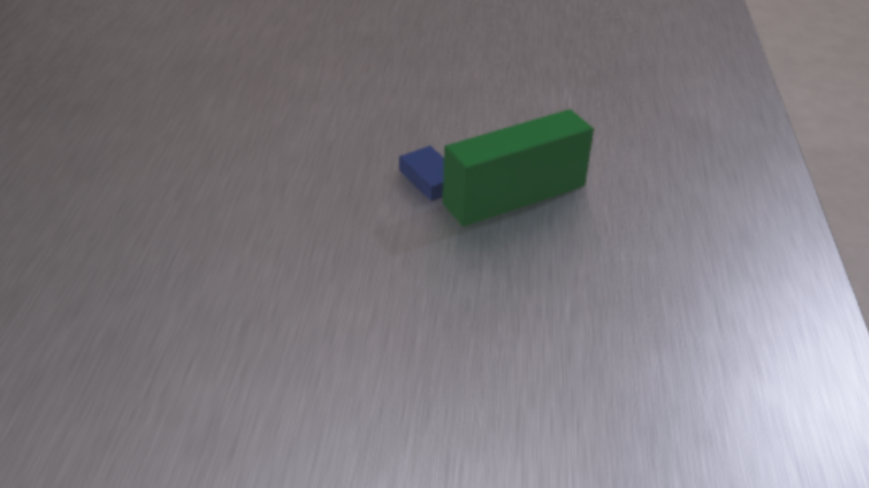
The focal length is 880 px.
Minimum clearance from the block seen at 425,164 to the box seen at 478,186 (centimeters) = 0.6
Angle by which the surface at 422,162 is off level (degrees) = 1
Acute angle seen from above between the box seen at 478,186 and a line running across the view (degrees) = 28
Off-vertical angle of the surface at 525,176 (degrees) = 0
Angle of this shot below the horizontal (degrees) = 40
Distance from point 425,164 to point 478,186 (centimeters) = 5.1
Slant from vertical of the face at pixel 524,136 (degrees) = 90
